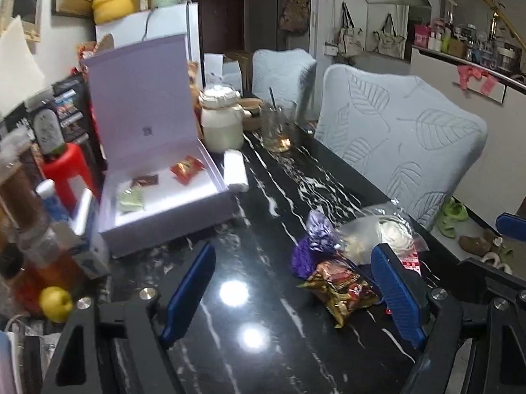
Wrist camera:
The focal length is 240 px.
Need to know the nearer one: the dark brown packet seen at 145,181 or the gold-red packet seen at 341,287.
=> gold-red packet
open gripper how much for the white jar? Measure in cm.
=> 9.8
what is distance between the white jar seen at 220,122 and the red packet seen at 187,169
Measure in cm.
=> 12.5
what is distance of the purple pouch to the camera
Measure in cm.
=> 28.5
